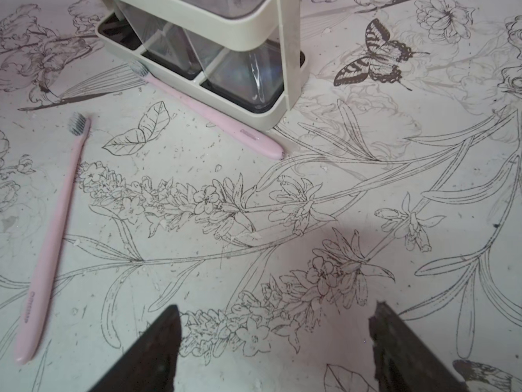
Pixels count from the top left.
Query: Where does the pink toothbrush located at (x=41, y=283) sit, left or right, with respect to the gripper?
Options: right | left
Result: left
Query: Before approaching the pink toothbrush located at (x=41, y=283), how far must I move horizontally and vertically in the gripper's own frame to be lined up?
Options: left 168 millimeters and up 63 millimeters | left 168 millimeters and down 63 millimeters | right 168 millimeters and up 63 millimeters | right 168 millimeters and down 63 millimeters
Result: left 168 millimeters and down 63 millimeters
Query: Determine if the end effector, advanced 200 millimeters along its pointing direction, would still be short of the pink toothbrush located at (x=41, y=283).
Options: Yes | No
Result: No
